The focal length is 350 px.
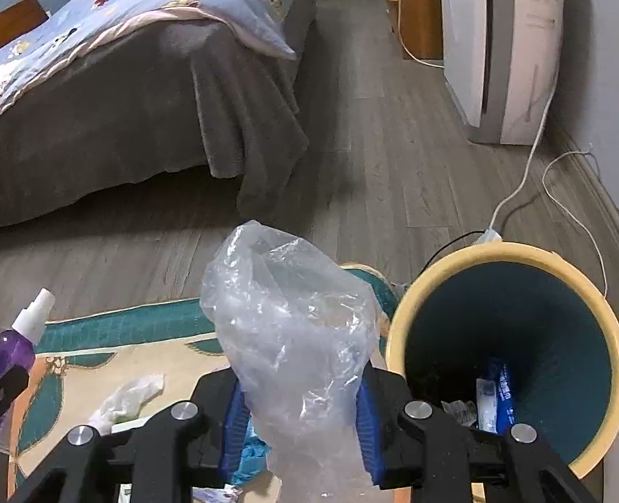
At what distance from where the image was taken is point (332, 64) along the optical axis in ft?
4.370

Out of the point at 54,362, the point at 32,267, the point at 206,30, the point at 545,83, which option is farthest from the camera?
the point at 32,267

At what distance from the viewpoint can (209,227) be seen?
0.819 metres

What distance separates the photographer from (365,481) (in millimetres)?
95

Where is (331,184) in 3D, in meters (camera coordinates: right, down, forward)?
(0.054, -0.162, 0.836)

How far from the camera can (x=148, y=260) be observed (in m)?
0.790

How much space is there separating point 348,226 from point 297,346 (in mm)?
663

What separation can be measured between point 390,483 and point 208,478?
3.9 centimetres

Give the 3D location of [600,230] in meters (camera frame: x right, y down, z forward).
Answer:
(0.664, -0.055, 0.588)

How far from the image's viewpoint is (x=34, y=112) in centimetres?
65.0

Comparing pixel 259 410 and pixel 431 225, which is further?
pixel 431 225

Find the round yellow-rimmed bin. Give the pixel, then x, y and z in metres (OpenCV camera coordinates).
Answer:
(584, 282), at (0.294, 0.031, 0.286)

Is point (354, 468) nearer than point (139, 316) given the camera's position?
Yes

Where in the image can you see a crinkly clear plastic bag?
[301, 373]

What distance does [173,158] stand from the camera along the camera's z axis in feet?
2.350

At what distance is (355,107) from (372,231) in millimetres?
543

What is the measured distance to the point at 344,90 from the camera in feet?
3.770

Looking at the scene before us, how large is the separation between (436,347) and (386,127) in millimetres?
733

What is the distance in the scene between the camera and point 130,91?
609mm
